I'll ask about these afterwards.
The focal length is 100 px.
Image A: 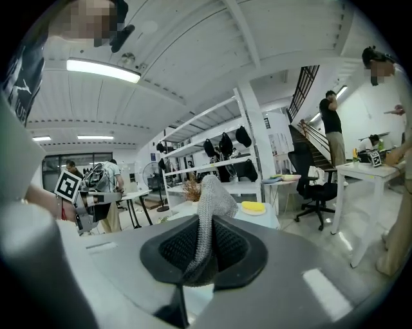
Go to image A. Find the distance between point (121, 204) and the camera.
2.97m
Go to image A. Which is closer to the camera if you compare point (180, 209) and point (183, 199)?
Point (180, 209)
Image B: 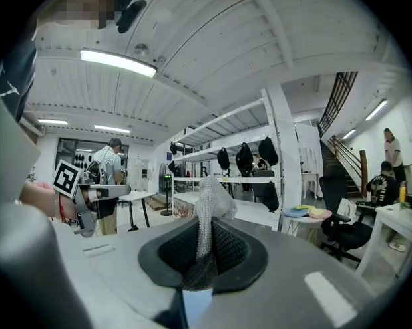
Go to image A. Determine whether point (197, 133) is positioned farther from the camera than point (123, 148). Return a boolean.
False
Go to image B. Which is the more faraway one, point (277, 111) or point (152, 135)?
Point (152, 135)
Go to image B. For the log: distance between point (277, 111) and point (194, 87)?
1.67m
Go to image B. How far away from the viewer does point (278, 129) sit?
1.16m
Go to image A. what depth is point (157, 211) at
2.47m
